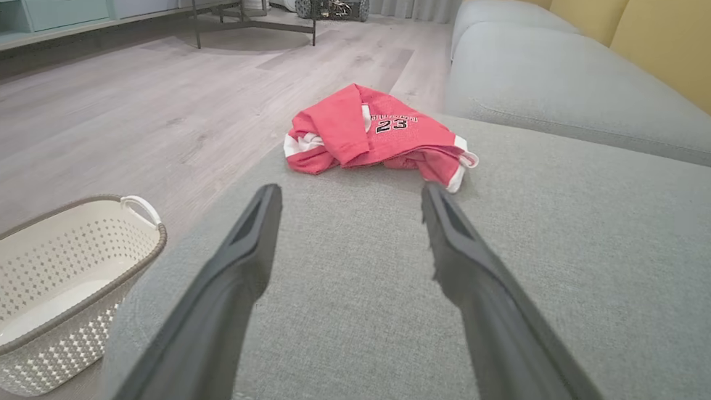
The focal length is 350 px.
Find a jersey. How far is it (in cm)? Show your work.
Position in the image: (379, 137)
Opposite edges: (292, 124), (466, 146)
Span in pixels = √((466 − 292)² + (146 − 124)²) = 175 px
True span ≈ 19.8 cm
Distance = focal length × true span ÷ span in pixels = 350 × 19.8 ÷ 175 = 39.6 cm
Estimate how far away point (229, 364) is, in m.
0.065
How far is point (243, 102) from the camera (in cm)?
146.6
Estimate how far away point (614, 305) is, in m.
0.255
